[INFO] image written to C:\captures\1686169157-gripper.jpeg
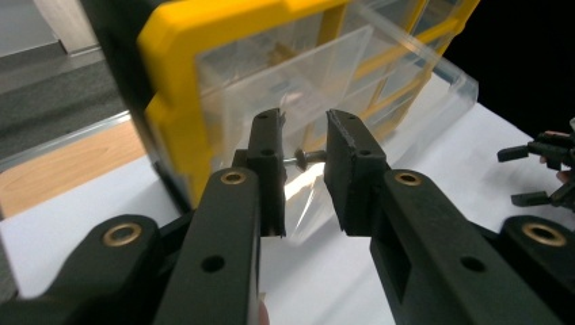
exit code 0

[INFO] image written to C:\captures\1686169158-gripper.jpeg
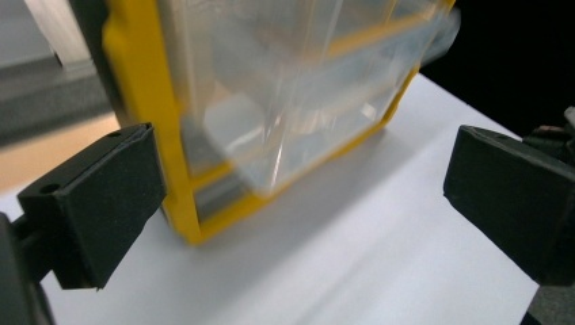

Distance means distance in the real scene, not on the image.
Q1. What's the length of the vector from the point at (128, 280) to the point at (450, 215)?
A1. approx 17.2 inches

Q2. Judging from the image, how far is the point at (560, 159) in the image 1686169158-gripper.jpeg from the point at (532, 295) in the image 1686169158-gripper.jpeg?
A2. Somewhere around 7.9 inches.

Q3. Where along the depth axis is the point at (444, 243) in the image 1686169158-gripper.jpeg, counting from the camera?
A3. Depth: 16.0 inches.

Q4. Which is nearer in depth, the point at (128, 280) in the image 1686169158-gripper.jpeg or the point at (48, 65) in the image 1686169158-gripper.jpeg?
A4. Should be the point at (128, 280) in the image 1686169158-gripper.jpeg.

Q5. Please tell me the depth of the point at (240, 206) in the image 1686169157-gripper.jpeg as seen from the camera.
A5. The point at (240, 206) in the image 1686169157-gripper.jpeg sits about 2.7 inches away.

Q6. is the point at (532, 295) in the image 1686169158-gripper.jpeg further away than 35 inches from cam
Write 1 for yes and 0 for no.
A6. 0

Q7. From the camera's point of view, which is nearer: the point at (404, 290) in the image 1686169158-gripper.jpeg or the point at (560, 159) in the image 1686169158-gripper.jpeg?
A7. Should be the point at (404, 290) in the image 1686169158-gripper.jpeg.

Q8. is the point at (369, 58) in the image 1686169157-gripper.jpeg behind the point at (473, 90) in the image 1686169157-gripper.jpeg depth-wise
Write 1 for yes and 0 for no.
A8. 1

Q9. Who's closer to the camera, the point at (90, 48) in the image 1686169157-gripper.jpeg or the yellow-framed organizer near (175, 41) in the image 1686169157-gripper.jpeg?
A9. Going with the yellow-framed organizer near (175, 41) in the image 1686169157-gripper.jpeg.

